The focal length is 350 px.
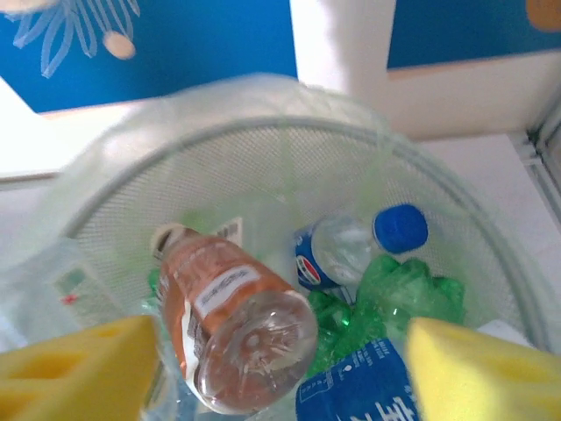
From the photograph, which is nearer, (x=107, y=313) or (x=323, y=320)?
(x=107, y=313)

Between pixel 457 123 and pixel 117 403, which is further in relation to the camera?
pixel 457 123

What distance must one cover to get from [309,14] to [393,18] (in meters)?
0.103

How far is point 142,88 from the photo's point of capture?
499 millimetres

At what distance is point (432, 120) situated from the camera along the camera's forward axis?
559 mm

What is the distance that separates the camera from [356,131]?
0.222 metres

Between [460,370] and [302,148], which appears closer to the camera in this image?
[460,370]

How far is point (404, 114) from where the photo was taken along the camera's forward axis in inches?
21.55

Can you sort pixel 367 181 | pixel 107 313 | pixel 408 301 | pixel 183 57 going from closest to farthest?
pixel 107 313
pixel 408 301
pixel 367 181
pixel 183 57

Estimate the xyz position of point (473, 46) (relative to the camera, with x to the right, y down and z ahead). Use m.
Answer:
(0.257, -0.217, 0.450)

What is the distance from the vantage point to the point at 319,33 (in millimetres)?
435

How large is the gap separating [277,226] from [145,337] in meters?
0.215

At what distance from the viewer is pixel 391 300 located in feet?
0.635

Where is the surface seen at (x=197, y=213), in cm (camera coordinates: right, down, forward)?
(-6.6, 0.2, 28.1)

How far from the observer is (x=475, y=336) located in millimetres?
79

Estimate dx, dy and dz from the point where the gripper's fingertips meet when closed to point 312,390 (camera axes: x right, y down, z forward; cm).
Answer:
(1.3, 4.2, 4.9)

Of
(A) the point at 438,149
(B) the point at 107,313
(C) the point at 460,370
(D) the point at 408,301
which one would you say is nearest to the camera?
(C) the point at 460,370

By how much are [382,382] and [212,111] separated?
19.1 cm

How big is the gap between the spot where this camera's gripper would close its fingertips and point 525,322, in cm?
12.4

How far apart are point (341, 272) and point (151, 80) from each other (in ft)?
1.331

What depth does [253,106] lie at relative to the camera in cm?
23.7

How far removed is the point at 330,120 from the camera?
0.229 m

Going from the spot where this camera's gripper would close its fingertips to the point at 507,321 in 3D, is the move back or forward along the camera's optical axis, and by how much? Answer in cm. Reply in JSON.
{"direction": "forward", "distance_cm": 6.7}

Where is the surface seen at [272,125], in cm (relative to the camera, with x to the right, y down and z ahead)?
(-0.5, -5.9, 24.1)

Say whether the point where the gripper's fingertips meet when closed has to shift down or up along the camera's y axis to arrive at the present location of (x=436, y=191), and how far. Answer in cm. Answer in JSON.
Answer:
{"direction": "up", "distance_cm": 4.5}

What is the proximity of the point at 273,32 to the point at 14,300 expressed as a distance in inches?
15.80

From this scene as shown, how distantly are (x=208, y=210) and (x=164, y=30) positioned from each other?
0.282m
